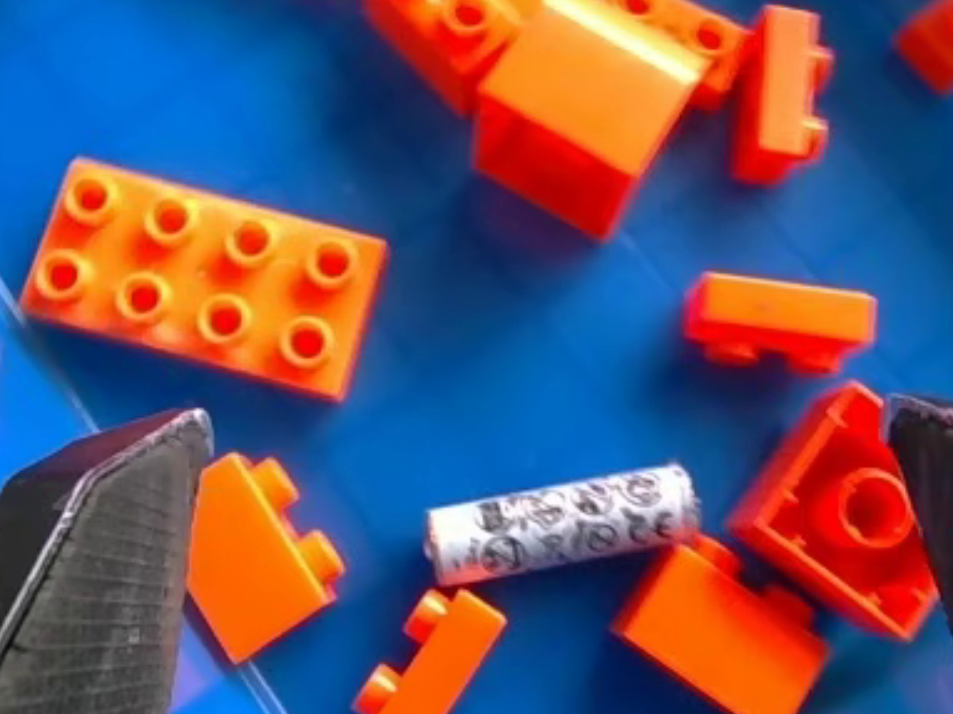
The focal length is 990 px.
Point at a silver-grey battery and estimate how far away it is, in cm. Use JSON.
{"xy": [633, 511], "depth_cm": 16.8}
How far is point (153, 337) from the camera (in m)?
0.176
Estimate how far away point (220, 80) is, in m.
0.197
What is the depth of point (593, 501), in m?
0.168
